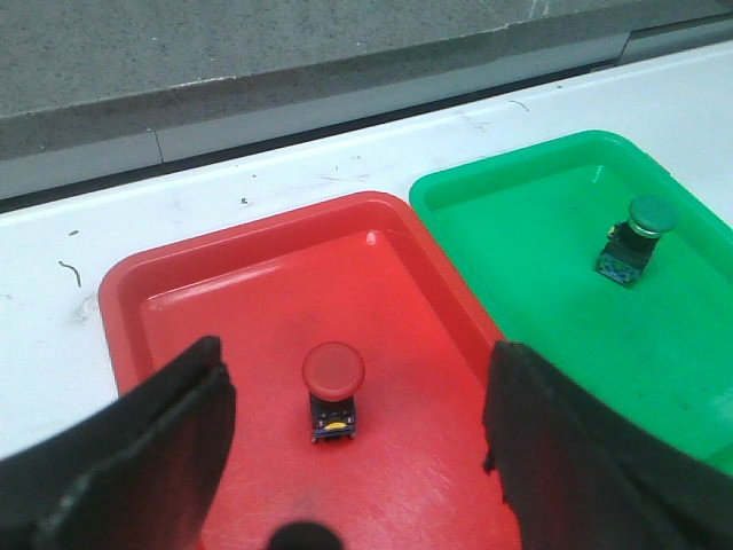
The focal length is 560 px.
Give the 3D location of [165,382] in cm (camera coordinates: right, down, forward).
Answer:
(-3.2, 2.1, 8.9)

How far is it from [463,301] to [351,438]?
0.437 ft

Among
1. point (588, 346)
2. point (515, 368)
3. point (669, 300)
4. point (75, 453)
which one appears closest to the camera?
point (75, 453)

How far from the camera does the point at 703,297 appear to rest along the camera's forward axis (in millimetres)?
495

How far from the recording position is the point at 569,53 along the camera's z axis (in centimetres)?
69.4

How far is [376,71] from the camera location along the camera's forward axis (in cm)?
56.5

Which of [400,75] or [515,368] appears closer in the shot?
[515,368]

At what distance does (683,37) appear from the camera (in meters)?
0.77

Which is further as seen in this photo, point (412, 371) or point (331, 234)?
point (331, 234)

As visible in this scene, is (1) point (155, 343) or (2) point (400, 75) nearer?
(1) point (155, 343)

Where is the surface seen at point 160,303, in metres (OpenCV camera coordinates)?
(-0.165, 0.043, 0.450)

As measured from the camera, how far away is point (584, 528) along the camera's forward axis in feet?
0.26

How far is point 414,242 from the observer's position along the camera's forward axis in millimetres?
479

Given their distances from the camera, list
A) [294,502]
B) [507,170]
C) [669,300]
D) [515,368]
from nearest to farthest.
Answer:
[515,368], [294,502], [669,300], [507,170]

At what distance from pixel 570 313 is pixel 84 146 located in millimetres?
445

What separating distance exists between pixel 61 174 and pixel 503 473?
516mm

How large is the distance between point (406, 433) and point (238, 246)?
20.1cm

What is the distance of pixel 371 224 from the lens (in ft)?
1.68

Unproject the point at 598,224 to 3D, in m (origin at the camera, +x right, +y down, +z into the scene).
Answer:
(0.223, -0.025, 0.545)

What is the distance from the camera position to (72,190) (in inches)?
21.09

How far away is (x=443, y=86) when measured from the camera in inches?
25.14

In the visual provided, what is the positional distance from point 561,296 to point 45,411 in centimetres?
40.6

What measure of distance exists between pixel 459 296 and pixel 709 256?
0.26 metres
